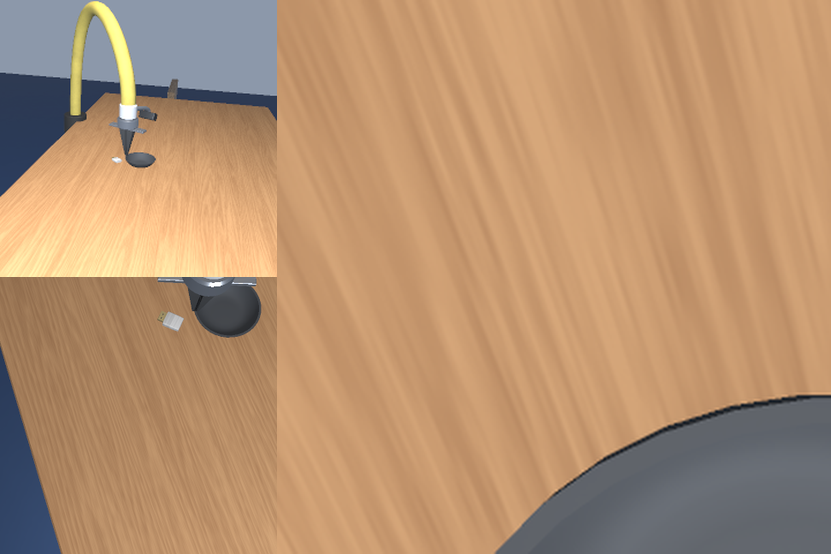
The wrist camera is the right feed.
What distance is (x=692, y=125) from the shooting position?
0.113 meters

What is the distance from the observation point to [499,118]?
0.113 m

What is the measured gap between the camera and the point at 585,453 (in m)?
0.130

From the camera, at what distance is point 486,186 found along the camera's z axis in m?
0.116

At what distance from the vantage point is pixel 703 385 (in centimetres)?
12.6

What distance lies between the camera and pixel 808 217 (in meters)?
0.117

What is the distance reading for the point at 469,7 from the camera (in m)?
0.109
